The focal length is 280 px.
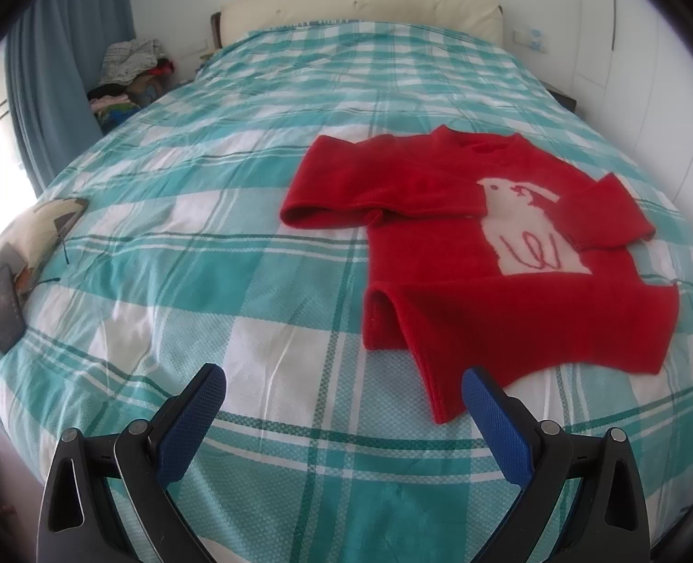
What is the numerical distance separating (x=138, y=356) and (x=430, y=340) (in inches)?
9.20

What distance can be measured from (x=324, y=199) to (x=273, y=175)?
10.2 cm

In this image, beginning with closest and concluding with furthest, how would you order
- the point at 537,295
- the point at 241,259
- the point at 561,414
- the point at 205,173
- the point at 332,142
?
the point at 561,414 < the point at 537,295 < the point at 241,259 < the point at 332,142 < the point at 205,173

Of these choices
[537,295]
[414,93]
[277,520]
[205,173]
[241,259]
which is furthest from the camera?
[414,93]

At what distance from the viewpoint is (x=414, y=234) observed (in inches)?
10.07

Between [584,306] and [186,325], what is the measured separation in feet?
1.081

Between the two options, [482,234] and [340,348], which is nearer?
[340,348]

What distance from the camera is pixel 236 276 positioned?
0.774ft

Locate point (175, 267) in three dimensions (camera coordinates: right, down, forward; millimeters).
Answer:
(-172, -15, 249)

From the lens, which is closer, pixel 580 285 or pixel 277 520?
pixel 277 520

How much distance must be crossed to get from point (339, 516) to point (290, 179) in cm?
33.1

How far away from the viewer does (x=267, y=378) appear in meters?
0.178

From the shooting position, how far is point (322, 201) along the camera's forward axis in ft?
0.892

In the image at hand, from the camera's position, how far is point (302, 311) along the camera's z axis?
0.214 m

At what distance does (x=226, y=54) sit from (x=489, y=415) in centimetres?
178.0

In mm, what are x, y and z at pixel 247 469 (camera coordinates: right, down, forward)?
(-60, 114, 138)

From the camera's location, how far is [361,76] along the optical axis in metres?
0.732

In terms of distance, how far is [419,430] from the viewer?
0.152 meters

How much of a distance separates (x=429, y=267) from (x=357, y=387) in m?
0.115

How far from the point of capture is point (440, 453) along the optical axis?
0.140 metres

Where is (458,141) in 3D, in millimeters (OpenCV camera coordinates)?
(163, -205, 356)

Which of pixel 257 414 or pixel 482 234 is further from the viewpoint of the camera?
pixel 482 234

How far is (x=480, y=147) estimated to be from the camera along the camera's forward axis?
0.351 m
